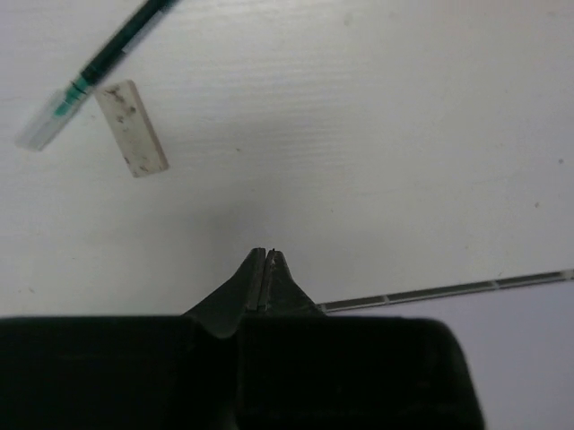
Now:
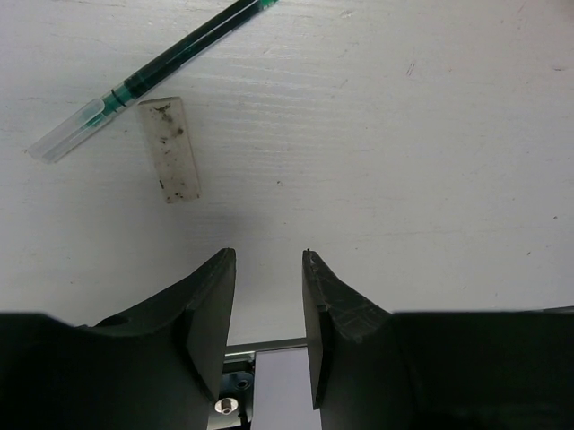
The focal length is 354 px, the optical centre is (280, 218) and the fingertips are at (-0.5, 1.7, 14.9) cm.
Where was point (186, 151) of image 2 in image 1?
[141, 128]
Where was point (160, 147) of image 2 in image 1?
[118, 126]
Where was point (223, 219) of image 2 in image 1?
[193, 190]
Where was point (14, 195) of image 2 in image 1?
[14, 183]
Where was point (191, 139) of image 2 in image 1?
[149, 117]
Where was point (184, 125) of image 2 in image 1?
[135, 104]
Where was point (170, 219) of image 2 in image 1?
[142, 191]
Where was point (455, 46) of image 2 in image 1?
out of view
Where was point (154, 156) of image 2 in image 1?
[115, 135]
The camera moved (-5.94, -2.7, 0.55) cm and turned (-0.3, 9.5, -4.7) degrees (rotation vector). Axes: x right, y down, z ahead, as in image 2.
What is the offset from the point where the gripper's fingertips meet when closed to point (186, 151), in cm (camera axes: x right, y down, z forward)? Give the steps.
Match in image 1: (141, 128)
Lens distortion: small
With the camera's turn undone = (141, 128) rotated by (0.3, -9.5, 4.7) degrees = (77, 104)
Disparity in x = 77 - 186 = -109 px
Pixels from centre = 77 - 280 = -203 px
Depth = (focal length * move right - pixels from centre * move ahead) / disparity = (354 * (-5.94) - (-203) * 0.55) / (-109) = (-2102.76 - (-111.65)) / (-109) = -1991.11 / (-109) = 18.3 cm
Right of the camera = (x - centre x) * depth / focal length = (186 - 280) * 18.3 / 354 = -4.9 cm
Down from the camera = (y - centre y) * depth / focal length = (151 - 218) * 18.3 / 354 = -3.5 cm
Offset = (right, down, depth) - fingertips = (-4.9, -3.5, 18.3) - (-0.5, 1.7, 14.9) = (-4.4, -5.2, 3.4) cm
Between the fingers? no
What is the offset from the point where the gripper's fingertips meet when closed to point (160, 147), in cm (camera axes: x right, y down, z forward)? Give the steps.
Match in image 1: (118, 126)
Lens distortion: small
With the camera's turn undone = (118, 126) rotated by (0.3, -9.5, 4.7) degrees = (50, 98)
Disparity in x = 50 - 160 = -110 px
Pixels from centre = 50 - 280 = -230 px
Depth = (focal length * move right - pixels from centre * move ahead) / disparity = (354 * (-5.94) - (-230) * 0.55) / (-110) = (-2102.76 - (-126.5)) / (-110) = -1976.26 / (-110) = 18.0 cm
Right of the camera = (x - centre x) * depth / focal length = (160 - 280) * 18.0 / 354 = -6.1 cm
Down from the camera = (y - centre y) * depth / focal length = (147 - 218) * 18.0 / 354 = -3.6 cm
Offset = (right, down, depth) - fingertips = (-6.1, -3.6, 18.0) - (-0.5, 1.7, 14.9) = (-5.6, -5.3, 3.1) cm
Between the fingers? no
